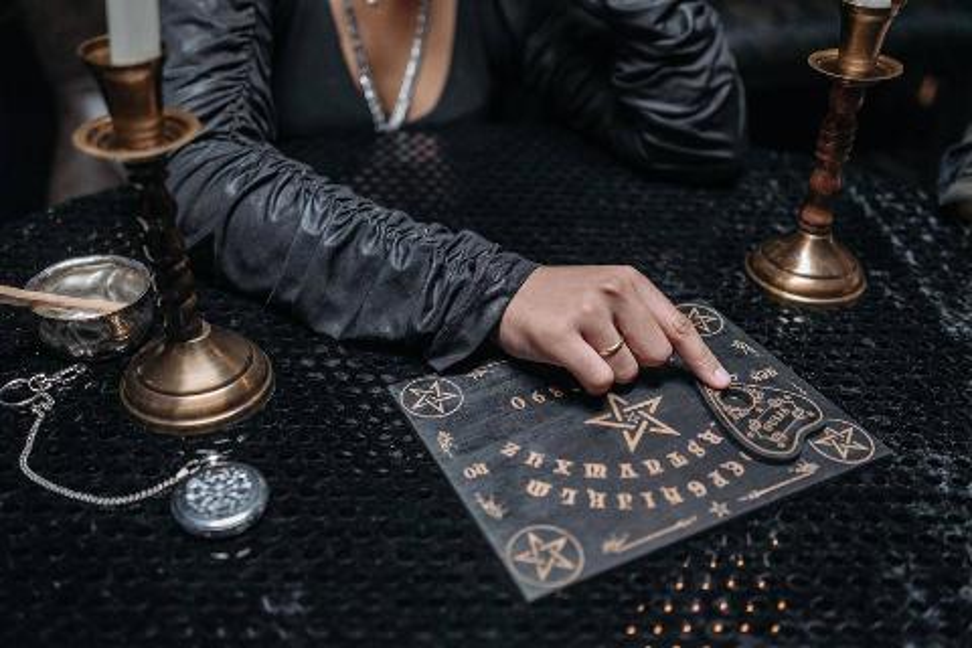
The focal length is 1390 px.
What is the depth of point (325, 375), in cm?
89.9
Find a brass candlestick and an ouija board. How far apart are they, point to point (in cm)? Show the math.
Brass candlestick: at (187, 345), depth ≈ 85.2 cm
Ouija board: at (626, 454), depth ≈ 82.7 cm
Difference across the image ≈ 27.5 cm
Depth difference = 85.2 − 82.7 = 2.5 cm
Distance = √(difference across the image² + depth difference²) = √(27.5² + 2.5²) = 27.6 cm
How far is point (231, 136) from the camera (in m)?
1.009
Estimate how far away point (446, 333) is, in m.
0.903
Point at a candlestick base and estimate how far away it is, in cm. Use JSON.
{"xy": [197, 381], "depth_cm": 84.5}
